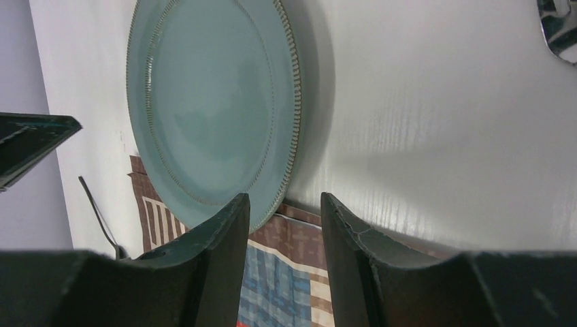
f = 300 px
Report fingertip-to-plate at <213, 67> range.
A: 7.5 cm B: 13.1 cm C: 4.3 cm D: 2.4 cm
B

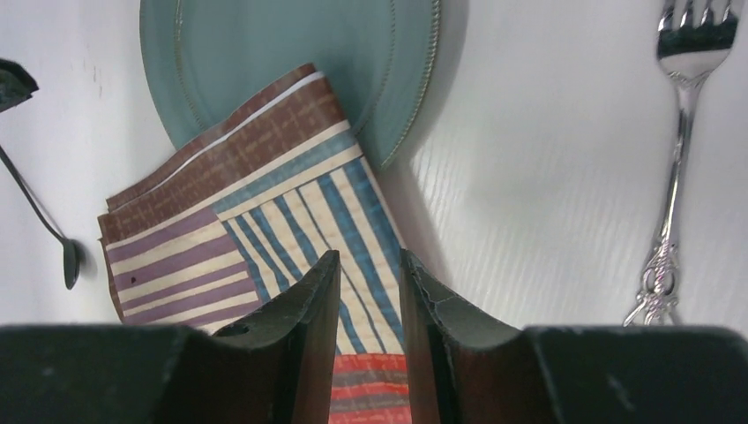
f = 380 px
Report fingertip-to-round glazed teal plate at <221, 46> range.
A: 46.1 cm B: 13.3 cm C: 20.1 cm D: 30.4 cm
C

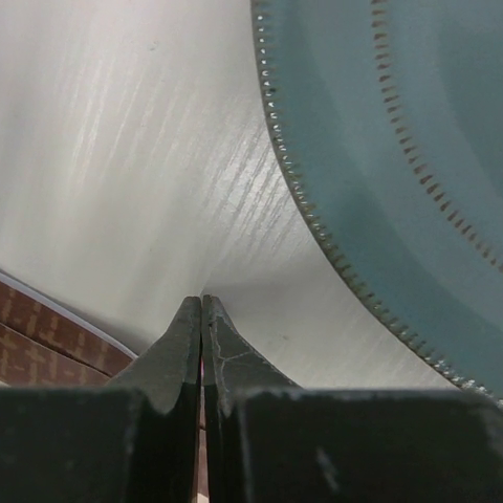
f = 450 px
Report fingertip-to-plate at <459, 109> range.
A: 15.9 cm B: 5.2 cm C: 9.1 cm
C

